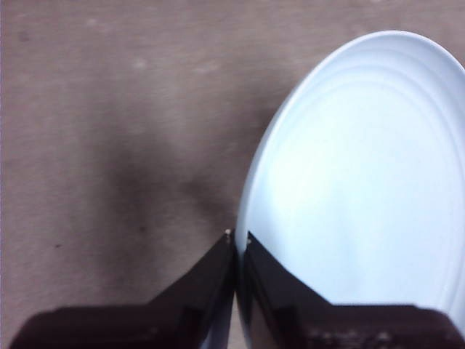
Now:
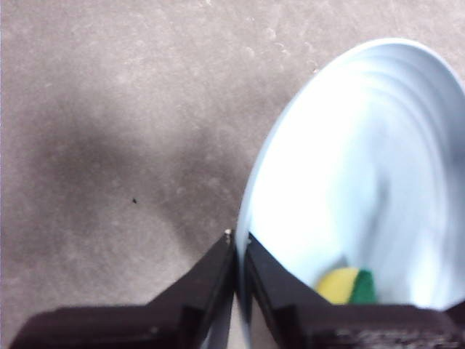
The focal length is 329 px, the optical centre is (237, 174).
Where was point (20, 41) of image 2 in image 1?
[211, 73]
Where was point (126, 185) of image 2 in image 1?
hidden
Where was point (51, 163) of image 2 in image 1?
[227, 152]
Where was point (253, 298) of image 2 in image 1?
on the gripper
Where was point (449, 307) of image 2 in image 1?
out of view
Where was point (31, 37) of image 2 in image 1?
[218, 71]
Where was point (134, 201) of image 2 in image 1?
hidden
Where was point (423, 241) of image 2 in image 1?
out of view
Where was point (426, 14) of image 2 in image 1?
out of view
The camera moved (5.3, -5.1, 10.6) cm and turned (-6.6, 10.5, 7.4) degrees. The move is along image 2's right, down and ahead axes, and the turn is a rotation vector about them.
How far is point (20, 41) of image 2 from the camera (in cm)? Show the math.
Same point in image 1: (211, 73)
Lens distortion: small
Without the rotation = (211, 73) rotated by (6.6, -10.5, -7.4) degrees = (130, 34)
Disparity in x = 130 − 20 = 110 px
Pixels from centre = 130 − 237 = -107 px
Depth = (focal length × move right − pixels from centre × move ahead) ÷ disparity = (329 × 5.3 − (-107) × 10.6) ÷ 110 = (1743.7 − (-1134.2)) ÷ 110 = 2877.9 ÷ 110 = 26.2 cm
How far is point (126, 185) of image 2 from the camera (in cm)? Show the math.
Same point in image 1: hidden, so can't triangulate
Depth ≈ 24.9 cm
